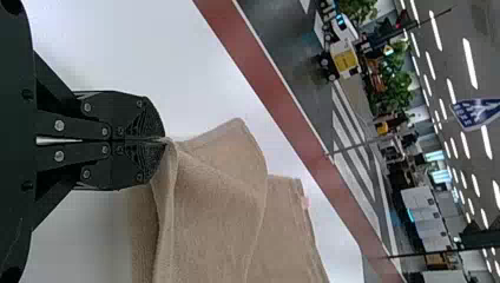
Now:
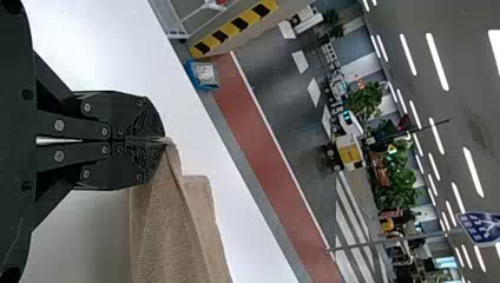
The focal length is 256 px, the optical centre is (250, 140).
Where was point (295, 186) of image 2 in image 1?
[291, 98]
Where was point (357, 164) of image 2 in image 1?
[353, 71]
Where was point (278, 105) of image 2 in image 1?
[265, 14]
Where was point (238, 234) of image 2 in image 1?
[234, 109]
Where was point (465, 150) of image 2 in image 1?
[464, 41]
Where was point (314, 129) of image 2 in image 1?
[306, 39]
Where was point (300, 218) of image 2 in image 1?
[298, 128]
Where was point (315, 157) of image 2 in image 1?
[309, 69]
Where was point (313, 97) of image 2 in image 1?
[302, 3]
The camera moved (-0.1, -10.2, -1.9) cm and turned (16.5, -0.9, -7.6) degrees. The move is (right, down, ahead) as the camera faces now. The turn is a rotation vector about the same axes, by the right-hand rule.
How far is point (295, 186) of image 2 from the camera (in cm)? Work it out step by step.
Match in image 1: (291, 98)
Lens distortion: small
Without the rotation = (291, 98) rotated by (-16.5, 0.9, 7.6) degrees = (295, 178)
Shift in y = 178 - 186 = -8 px, too small to triangulate
Estimated depth: about 321.7 cm
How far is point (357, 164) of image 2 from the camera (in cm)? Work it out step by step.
Match in image 1: (353, 71)
Lens distortion: small
Without the rotation = (353, 71) rotated by (-16.5, 0.9, 7.6) degrees = (358, 160)
Shift in y = 160 - 164 = -4 px, too small to triangulate
Estimated depth: about 531.9 cm
